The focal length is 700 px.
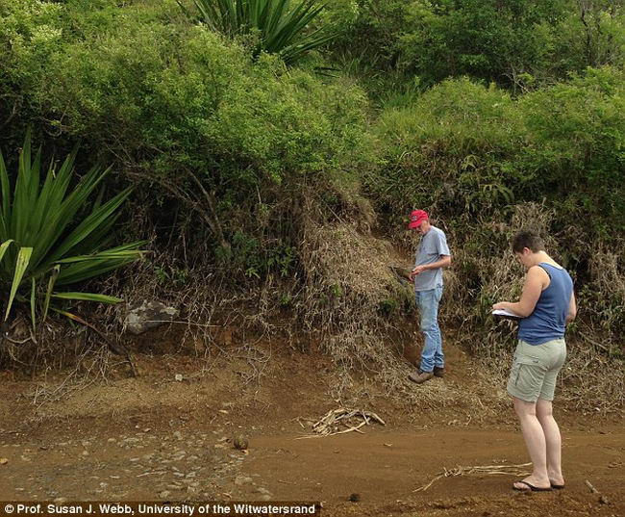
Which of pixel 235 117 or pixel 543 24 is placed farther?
pixel 543 24

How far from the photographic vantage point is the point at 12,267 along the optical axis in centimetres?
620

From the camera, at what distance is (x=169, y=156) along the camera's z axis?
21.2ft

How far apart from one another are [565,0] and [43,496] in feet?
35.2

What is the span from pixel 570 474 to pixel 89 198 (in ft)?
17.3

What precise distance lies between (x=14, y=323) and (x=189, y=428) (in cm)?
202

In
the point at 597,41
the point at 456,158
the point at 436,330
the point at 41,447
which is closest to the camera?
the point at 41,447

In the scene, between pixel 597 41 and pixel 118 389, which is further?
pixel 597 41

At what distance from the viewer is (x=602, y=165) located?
25.3 feet

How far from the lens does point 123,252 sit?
21.4 ft

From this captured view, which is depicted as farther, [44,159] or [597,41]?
[597,41]

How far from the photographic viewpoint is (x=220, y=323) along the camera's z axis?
6914 mm

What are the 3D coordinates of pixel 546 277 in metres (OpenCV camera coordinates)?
(1.54, 0.13, 4.59)

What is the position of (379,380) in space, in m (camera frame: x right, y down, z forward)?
(0.64, 1.16, 6.65)

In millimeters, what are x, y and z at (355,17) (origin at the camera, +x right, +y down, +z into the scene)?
(682, -3833, 11125)

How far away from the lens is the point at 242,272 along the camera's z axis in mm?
7113

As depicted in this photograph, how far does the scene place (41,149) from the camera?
7199 mm

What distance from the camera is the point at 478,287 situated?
7.73 m

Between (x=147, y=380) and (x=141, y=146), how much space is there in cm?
223

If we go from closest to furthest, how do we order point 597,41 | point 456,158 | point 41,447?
point 41,447 → point 456,158 → point 597,41

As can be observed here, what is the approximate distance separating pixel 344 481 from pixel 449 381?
2.31m

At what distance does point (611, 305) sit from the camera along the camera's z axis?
299 inches

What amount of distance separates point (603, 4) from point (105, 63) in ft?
30.0
